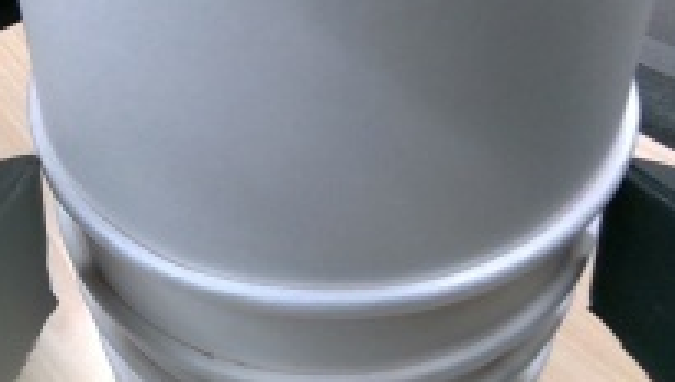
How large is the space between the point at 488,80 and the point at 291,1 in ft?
0.06

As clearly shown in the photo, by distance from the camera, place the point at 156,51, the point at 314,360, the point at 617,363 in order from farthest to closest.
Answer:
1. the point at 617,363
2. the point at 314,360
3. the point at 156,51

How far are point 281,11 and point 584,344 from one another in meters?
0.36

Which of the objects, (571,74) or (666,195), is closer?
(571,74)

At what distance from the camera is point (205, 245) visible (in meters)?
0.07

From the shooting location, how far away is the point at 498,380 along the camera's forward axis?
0.09 m

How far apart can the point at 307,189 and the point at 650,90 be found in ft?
5.17

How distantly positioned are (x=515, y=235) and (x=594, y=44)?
0.02 meters

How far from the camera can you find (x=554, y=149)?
69 mm

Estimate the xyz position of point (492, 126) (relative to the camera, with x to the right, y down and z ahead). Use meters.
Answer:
(0.013, -0.006, 0.062)

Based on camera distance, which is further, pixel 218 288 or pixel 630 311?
pixel 630 311

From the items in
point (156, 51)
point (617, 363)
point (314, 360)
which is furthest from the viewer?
point (617, 363)

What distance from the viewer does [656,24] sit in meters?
1.54

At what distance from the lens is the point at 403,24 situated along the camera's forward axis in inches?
2.09

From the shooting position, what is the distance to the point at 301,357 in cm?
7.6

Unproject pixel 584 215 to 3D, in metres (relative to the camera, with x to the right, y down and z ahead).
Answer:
(0.026, 0.002, 0.079)

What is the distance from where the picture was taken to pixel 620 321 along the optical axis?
0.321ft

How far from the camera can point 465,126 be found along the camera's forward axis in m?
0.06

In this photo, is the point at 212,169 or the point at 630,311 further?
the point at 630,311

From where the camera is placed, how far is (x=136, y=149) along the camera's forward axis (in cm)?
6.4

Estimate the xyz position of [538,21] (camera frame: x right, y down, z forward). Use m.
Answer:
(0.016, -0.013, 0.057)

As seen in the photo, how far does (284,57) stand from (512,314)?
0.142 ft

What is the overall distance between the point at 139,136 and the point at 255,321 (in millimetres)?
22
